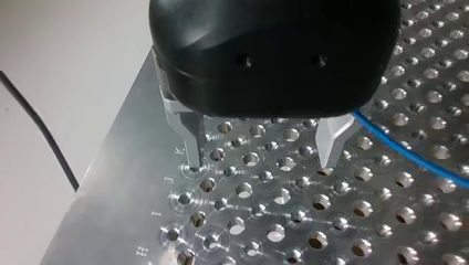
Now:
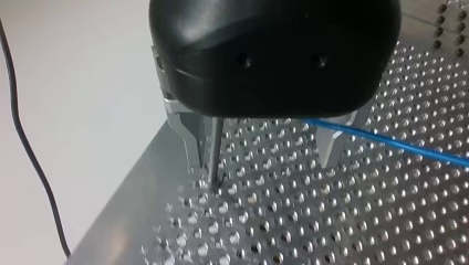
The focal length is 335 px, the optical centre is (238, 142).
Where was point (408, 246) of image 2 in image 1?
out of view
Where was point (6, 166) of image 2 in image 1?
out of view
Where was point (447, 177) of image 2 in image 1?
out of view
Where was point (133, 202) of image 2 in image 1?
[150, 107]
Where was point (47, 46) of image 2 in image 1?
out of view
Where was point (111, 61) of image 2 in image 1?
out of view
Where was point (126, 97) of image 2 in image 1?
[112, 13]
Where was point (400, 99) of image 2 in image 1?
out of view
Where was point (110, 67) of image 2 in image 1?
out of view
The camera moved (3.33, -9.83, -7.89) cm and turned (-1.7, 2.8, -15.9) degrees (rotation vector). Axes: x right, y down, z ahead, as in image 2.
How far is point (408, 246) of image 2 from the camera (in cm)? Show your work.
Match in image 1: out of view, so can't triangulate
Depth ≈ 30.0 cm
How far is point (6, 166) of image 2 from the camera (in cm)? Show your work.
Match in image 1: out of view, so can't triangulate
Depth ≈ 30.6 cm
